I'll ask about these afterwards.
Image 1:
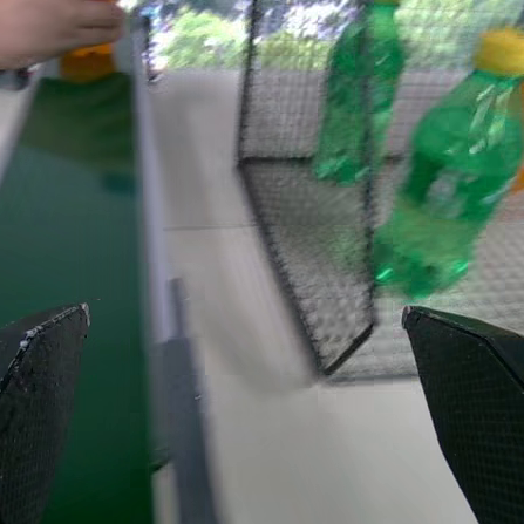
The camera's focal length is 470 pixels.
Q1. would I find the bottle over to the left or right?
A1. right

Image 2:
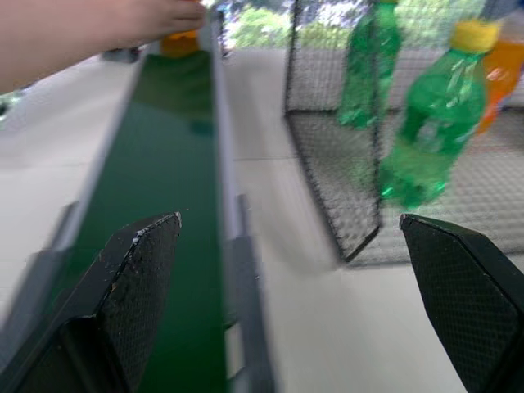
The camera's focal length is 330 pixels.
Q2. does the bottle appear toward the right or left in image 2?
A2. right

